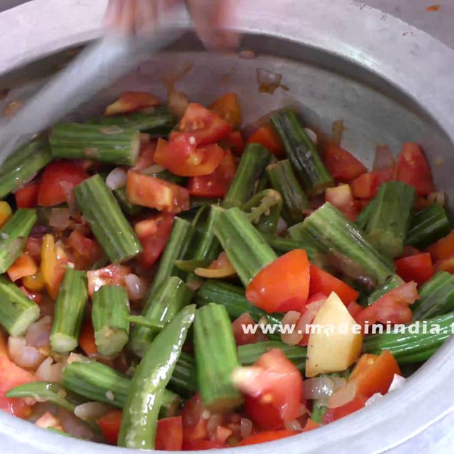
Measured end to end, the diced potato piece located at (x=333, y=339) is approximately 1.5 in.
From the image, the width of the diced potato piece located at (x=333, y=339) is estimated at 1.1 in.
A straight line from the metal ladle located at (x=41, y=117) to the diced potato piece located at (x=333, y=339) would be 7.8 in long.
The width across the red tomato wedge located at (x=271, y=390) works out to 1.2 in.
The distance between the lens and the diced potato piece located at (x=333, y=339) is 22.5 in.
